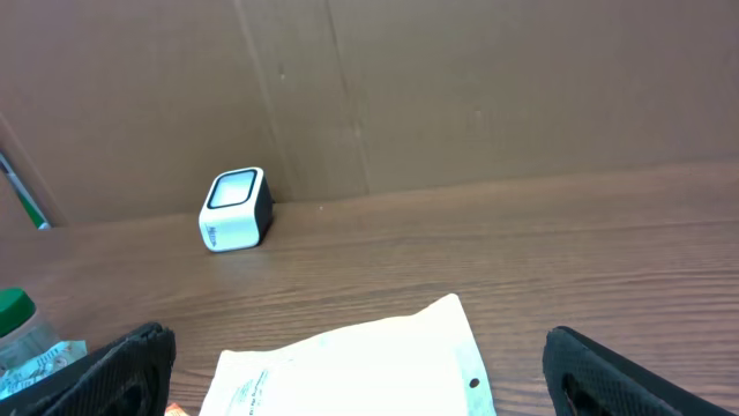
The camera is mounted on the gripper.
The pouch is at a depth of 11.3 in.
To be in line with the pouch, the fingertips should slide 0.2 in left.
